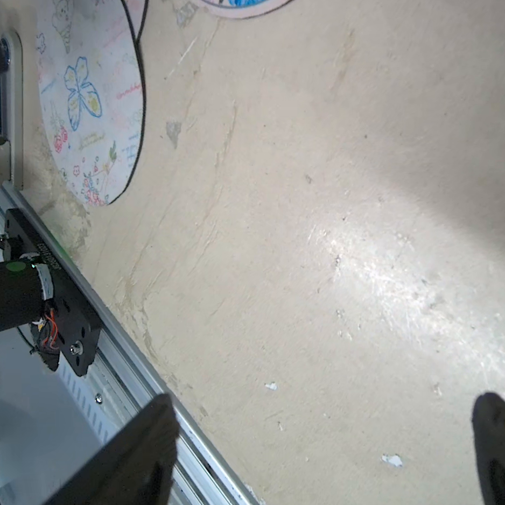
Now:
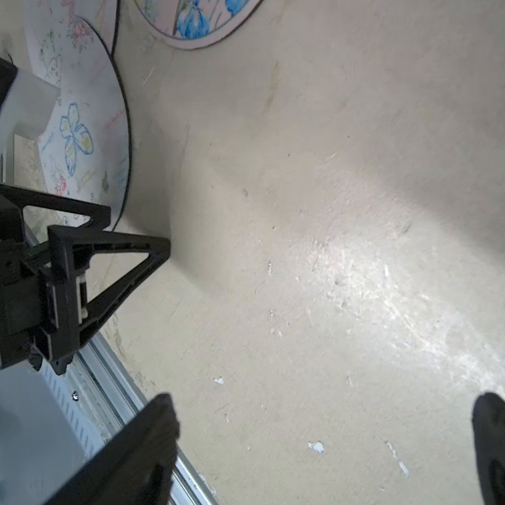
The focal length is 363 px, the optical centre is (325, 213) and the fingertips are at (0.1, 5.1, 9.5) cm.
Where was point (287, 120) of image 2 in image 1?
[365, 96]
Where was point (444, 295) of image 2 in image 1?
out of view
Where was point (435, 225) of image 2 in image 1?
out of view
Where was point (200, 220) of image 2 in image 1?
[250, 211]
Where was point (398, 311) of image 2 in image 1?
out of view
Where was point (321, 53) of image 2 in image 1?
[412, 17]
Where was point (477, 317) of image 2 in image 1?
out of view
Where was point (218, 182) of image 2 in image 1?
[274, 168]
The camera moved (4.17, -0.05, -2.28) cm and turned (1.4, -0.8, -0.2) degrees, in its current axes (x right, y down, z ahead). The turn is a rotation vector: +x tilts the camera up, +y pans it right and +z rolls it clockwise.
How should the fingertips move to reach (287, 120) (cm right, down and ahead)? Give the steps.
In image 1: (365, 96)
Lens distortion: small
Without the rotation = (365, 96) rotated by (-1.4, 0.8, 0.2) degrees = (370, 106)
Parallax in x = 370 - 287 = 83 px
Pixels from centre = 370 - 325 = 45 px
Depth = (focal length · move right - pixels from centre · move ahead) / parallax = (363 · 4.17 - 45 · (-2.28)) / 83 = (1513.71 - (-102.6)) / 83 = 1616.31 / 83 = 19.5 cm
Right of the camera ≈ -2.0 cm
Down from the camera ≈ -4.7 cm
Offset = (right, down, depth) - fingertips = (-2.0, -4.7, 19.5) - (0.1, 5.1, 9.5) = (-2.1, -9.8, 10.0) cm
Between the fingers? no
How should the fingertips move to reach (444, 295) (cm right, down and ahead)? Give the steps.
In image 1: out of view, so can't triangulate
Depth ≈ 15.6 cm
Right of the camera ≈ 5.1 cm
Down from the camera ≈ 3.3 cm
Offset = (right, down, depth) - fingertips = (5.1, 3.3, 15.6) - (0.1, 5.1, 9.5) = (5.0, -1.8, 6.1) cm
Between the fingers? no
